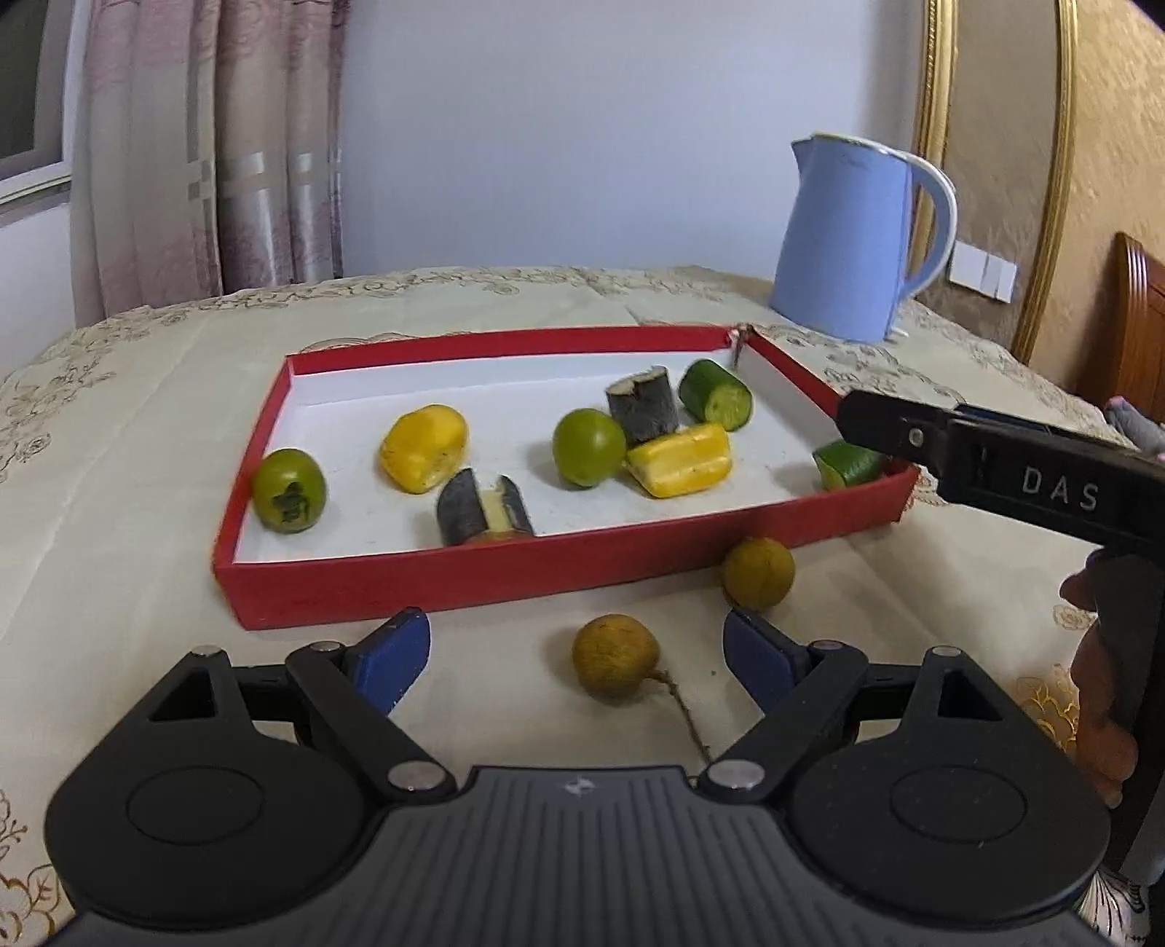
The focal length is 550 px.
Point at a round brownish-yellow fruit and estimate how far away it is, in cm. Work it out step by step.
Location: (617, 653)
Edges: (582, 684), (642, 625)
Size in the image = sqrt((642 - 582)^2 + (684 - 625)^2) = 84 px
Real size ≈ 2.7 cm
Depth = focal length * real size / size in the image = 550 * 2.7 / 84 = 17.7 cm
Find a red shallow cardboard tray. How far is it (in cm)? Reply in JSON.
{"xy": [560, 376], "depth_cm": 35.2}
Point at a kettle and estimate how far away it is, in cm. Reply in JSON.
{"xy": [843, 280], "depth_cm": 51.9}
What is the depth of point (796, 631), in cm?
19.5
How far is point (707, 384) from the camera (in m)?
0.308
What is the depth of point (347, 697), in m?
0.075
